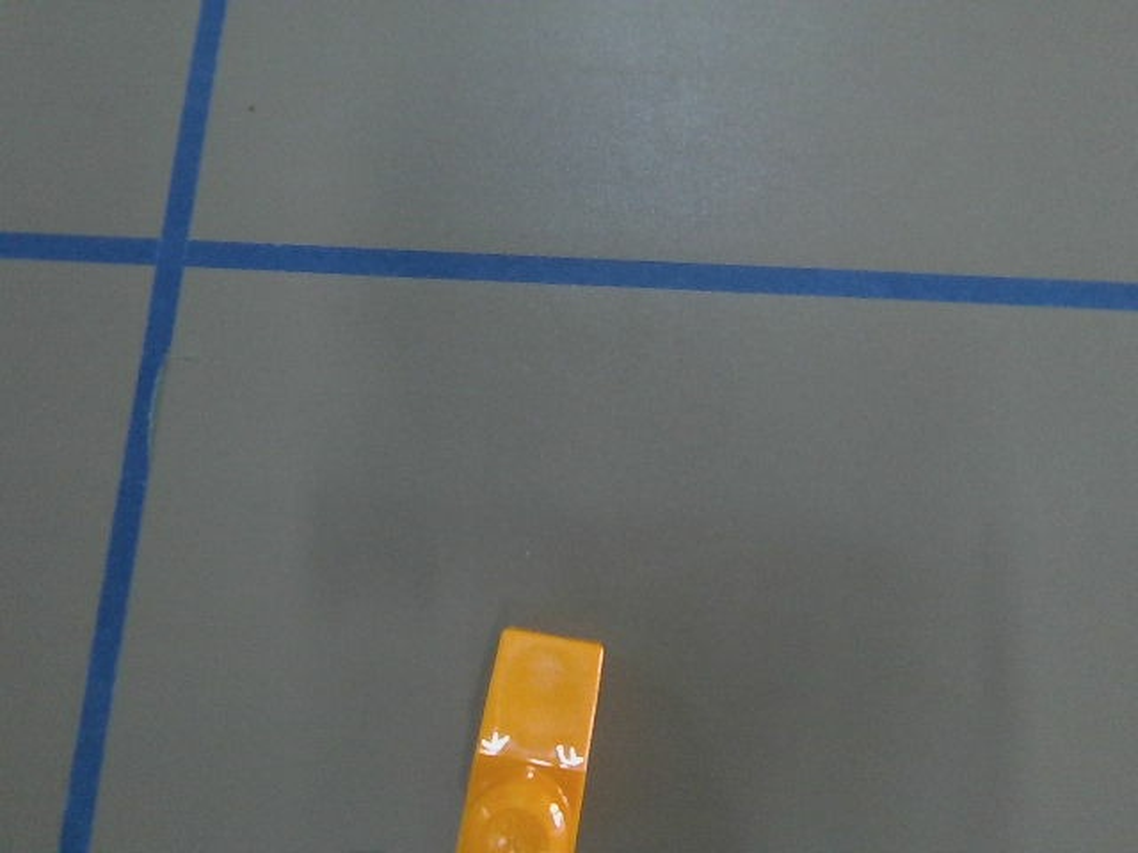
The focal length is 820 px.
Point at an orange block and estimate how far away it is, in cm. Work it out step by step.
Location: (536, 736)
Edges: (478, 738), (587, 758)
Apparent size = √((587 − 478)² + (758 − 738)²) = 111 px
True size ≈ 3.1 cm
Depth = focal length × true size / apparent size = 820 × 3.1 / 111 = 22.9 cm
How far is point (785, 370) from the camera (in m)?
0.280
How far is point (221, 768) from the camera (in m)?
0.259
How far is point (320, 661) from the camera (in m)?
0.265
